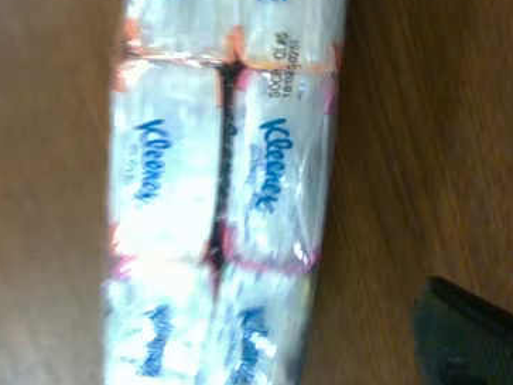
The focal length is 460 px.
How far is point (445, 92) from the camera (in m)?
0.18
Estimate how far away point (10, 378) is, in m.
0.22
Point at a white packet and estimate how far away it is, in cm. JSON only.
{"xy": [167, 95], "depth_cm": 12.2}
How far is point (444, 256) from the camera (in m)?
0.20
